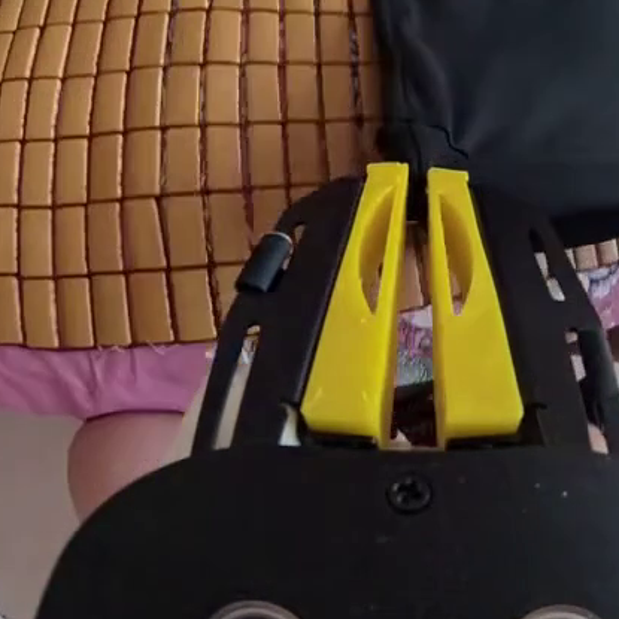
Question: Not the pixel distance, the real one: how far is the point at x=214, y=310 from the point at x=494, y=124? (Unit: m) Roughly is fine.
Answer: 0.25 meters

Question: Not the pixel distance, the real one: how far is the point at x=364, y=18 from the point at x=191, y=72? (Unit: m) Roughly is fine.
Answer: 0.15 meters

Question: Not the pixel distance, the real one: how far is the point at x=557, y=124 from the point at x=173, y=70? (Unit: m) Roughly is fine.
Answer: 0.32 meters

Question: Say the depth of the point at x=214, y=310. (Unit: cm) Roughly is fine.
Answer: 28 centimeters

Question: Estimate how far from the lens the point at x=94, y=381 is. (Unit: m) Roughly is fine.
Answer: 0.29 meters

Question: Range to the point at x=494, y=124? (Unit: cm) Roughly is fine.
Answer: 29 centimeters

